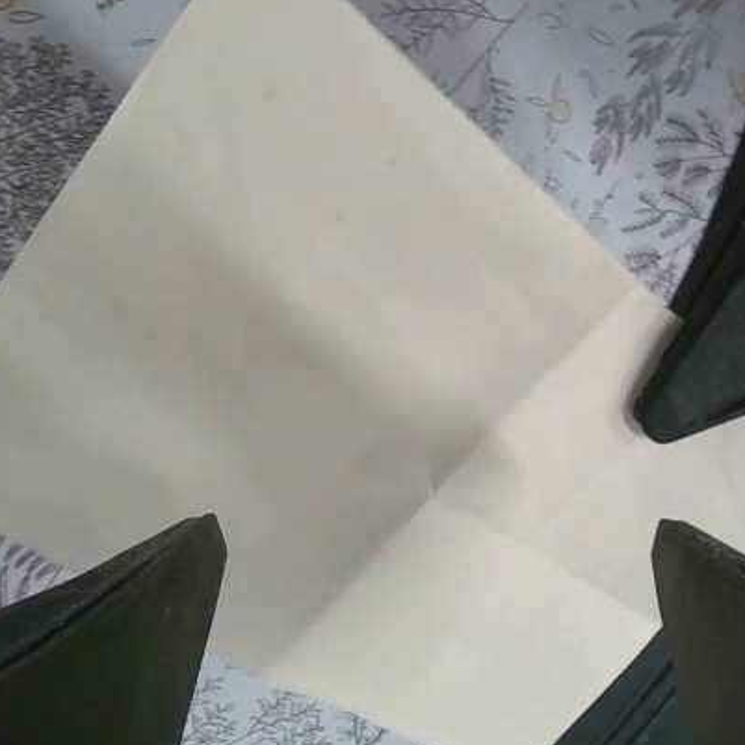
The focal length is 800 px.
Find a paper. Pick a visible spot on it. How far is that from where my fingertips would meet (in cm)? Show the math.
Where the fingertips would meet: pixel (432, 538), depth ≈ 14.9 cm
Paper: pixel (311, 340), depth ≈ 15.8 cm
Ahead = object depth - fingertip depth = 15.8 - 14.9 = 0.9 cm
Right of the fingertips ≈ -2.4 cm
Down from the fingertips ≈ -3.8 cm
Total distance = √(ahead² + right² + down²) = √(0.9² + (-2.4)² + (-3.8)²) = 4.6 cm
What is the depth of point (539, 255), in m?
0.159
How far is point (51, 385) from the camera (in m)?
0.150
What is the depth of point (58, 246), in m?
0.139
